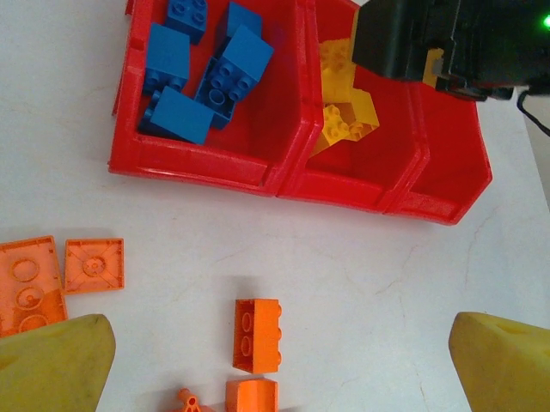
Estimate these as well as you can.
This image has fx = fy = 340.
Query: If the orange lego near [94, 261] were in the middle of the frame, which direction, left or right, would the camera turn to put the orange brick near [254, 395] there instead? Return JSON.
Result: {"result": "right"}
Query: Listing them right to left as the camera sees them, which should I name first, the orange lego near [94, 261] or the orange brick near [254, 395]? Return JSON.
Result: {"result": "the orange brick"}
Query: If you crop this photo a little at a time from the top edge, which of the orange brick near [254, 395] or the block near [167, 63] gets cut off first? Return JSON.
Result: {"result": "the block"}
